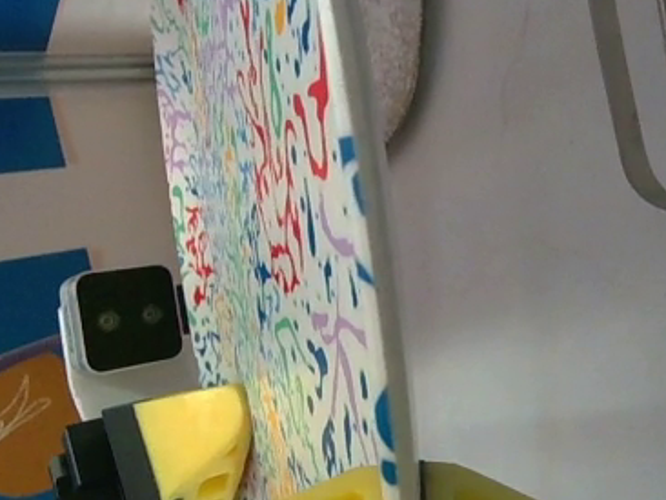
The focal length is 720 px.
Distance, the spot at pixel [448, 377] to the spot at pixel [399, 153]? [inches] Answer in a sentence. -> The actual distance between the spot at pixel [448, 377] and the spot at pixel [399, 153] is close to 6.9 in.
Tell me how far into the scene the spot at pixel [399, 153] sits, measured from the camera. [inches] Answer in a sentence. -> The distance between the lens and the spot at pixel [399, 153] is 21.6 in.
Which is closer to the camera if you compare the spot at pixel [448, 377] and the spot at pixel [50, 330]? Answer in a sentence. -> The spot at pixel [448, 377] and the spot at pixel [50, 330] differ in depth, and the closer of them is the spot at pixel [448, 377].
